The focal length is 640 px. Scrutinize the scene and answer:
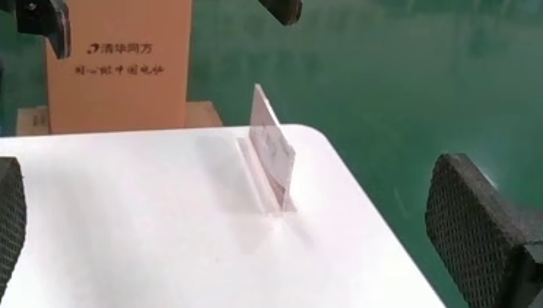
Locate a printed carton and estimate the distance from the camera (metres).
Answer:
[120, 64], 1.668 metres

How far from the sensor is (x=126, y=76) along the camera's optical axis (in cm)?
169.0

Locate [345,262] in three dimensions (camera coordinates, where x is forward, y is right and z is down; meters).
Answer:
(0.769, 0.084, 0.127)

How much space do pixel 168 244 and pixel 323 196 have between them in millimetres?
221

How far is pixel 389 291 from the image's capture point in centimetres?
73.6

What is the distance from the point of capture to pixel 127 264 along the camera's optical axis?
29.18 inches

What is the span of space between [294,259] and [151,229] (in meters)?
0.181

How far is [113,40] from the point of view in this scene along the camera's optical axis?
162.2 centimetres

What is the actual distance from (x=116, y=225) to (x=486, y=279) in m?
0.712

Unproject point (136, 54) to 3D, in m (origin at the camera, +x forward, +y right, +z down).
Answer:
(1.664, -0.362, -0.265)

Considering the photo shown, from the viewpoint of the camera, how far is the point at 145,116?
5.832ft

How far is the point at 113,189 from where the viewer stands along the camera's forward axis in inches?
33.77

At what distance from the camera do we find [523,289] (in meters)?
0.119

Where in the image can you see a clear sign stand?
[272, 146]

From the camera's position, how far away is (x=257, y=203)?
84.7cm
